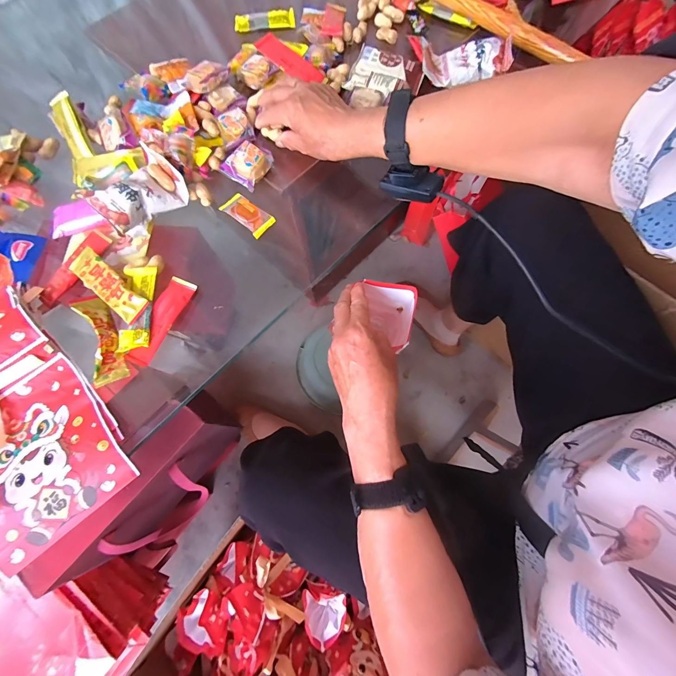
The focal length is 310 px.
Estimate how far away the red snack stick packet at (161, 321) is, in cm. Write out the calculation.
Edges: (186, 280), (132, 363)
Actual size ≈ 11.3 cm
Apparent size = √((186 - 132)² + (363 - 280)²) = 99 px
Depth = focal length × actual size / apparent size = 310 × 11.3 / 99 = 35.4 cm
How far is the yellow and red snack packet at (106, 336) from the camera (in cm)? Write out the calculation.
Edges: (88, 298), (113, 383)
Actual size ≈ 9.6 cm
Apparent size = √((113 - 88)² + (383 - 298)²) = 89 px
Depth = focal length × actual size / apparent size = 310 × 9.6 / 89 = 33.4 cm
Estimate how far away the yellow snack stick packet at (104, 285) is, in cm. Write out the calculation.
Edges: (76, 257), (140, 315)
Actual size ≈ 9.8 cm
Apparent size = √((140 - 76)² + (315 - 257)²) = 86 px
Depth = focal length × actual size / apparent size = 310 × 9.8 / 86 = 35.3 cm
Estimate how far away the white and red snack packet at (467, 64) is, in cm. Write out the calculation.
Edges: (418, 58), (514, 59)
Actual size ≈ 13.2 cm
Apparent size = √((514 - 418)² + (59 - 58)²) = 96 px
Depth = focal length × actual size / apparent size = 310 × 13.2 / 96 = 42.6 cm
